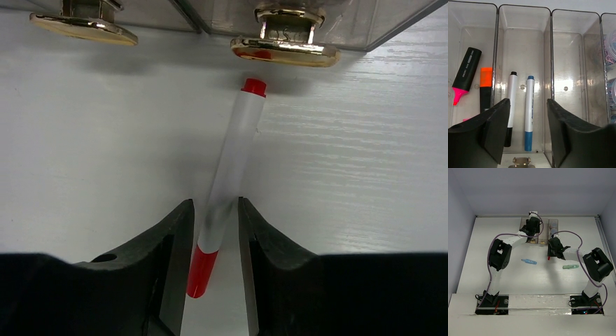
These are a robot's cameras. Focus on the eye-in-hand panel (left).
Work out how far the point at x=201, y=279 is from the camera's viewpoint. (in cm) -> 15.9 cm
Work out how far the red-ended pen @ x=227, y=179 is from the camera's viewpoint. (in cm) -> 14.9 cm
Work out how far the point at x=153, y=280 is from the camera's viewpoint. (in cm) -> 6.7 cm
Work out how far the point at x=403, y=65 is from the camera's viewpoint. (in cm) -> 12.7 cm
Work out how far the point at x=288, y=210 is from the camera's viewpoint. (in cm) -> 14.8 cm
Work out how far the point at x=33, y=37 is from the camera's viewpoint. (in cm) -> 15.3 cm
